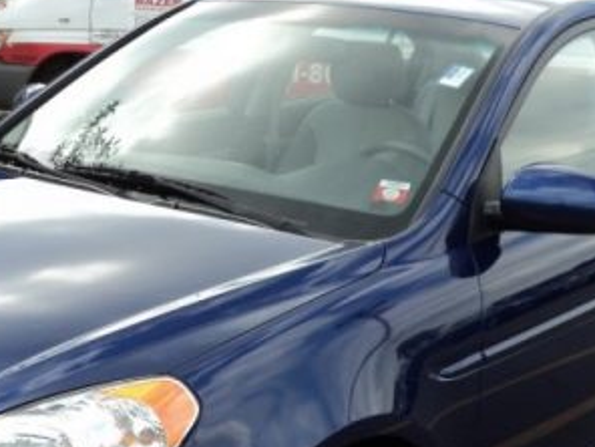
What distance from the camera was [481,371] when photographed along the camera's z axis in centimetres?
312

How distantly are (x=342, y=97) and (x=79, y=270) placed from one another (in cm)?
108

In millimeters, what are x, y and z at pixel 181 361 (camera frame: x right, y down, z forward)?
(-226, 270, 2517)

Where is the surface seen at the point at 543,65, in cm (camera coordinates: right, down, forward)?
(67, -43, 361)

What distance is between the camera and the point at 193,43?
4028mm

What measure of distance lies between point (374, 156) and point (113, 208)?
699 mm

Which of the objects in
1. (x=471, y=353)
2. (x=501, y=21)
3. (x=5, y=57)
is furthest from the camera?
(x=5, y=57)

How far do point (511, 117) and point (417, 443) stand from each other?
98cm

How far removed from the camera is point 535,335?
10.9ft

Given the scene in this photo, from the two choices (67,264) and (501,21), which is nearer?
(67,264)

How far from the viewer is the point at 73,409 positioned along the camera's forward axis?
2388 millimetres

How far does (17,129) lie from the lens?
3.95 meters

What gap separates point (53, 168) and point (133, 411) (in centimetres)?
133

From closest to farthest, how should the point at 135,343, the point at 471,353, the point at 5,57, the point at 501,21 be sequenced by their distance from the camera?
the point at 135,343 → the point at 471,353 → the point at 501,21 → the point at 5,57

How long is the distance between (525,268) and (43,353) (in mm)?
1355

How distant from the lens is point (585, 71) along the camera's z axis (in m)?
3.82

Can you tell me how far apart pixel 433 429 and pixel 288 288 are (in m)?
0.48

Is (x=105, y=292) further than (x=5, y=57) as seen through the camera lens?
No

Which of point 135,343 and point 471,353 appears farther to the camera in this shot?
point 471,353

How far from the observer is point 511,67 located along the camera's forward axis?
3.49m

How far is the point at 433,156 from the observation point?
3.32 metres

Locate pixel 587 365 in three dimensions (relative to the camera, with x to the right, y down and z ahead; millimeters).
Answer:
(787, 386, 3571)

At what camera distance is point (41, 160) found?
365cm
